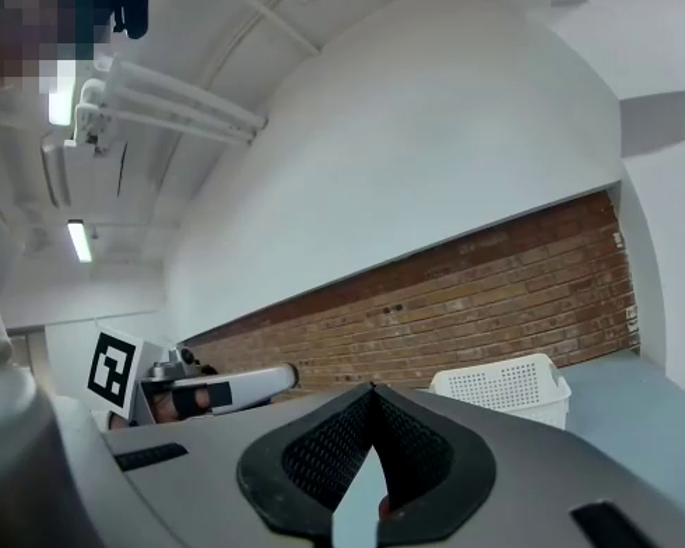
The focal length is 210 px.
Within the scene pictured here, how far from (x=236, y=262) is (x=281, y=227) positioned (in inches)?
25.19

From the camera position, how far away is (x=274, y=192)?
54.55 inches

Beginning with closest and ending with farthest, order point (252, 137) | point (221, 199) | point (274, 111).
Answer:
point (274, 111) < point (252, 137) < point (221, 199)

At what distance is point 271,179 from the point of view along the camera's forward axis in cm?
140.7

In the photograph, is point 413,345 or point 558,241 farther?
point 413,345

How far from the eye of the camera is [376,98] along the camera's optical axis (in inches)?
36.07

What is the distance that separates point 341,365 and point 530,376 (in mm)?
1021

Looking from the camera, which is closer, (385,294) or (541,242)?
(541,242)

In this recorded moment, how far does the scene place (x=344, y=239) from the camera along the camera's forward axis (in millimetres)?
1040

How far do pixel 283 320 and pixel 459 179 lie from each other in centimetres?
144.5

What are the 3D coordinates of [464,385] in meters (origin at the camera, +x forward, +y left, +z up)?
(0.569, -0.393, -0.367)

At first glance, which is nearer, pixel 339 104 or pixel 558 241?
pixel 558 241

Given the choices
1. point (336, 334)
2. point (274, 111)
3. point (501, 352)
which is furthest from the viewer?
point (274, 111)

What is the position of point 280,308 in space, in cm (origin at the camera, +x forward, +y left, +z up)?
(158.7, 47.6, -25.7)

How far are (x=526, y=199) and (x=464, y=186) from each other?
0.236 metres

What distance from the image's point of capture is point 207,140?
1.783 meters

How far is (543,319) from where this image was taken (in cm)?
62.6

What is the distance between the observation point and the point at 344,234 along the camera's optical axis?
3.410ft

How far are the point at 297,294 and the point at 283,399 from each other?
1.060m

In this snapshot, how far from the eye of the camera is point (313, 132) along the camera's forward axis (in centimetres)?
117.2

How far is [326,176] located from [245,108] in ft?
4.327

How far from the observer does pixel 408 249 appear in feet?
2.770

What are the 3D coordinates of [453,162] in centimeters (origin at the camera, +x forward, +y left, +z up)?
(72.0, -43.2, 45.3)
